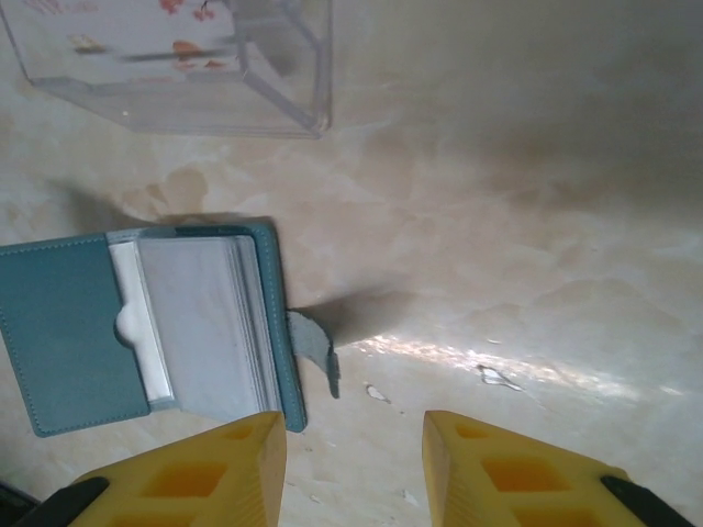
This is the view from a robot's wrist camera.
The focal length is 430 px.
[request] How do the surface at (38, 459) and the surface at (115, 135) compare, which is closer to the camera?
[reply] The surface at (115, 135)
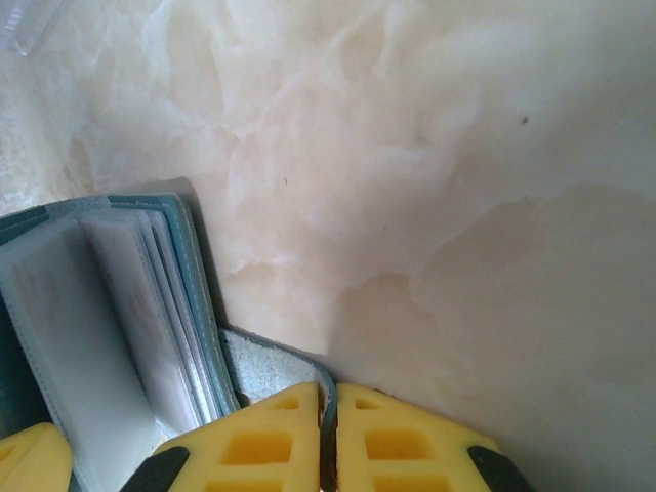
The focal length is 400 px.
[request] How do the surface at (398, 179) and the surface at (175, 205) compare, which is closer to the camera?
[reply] The surface at (398, 179)
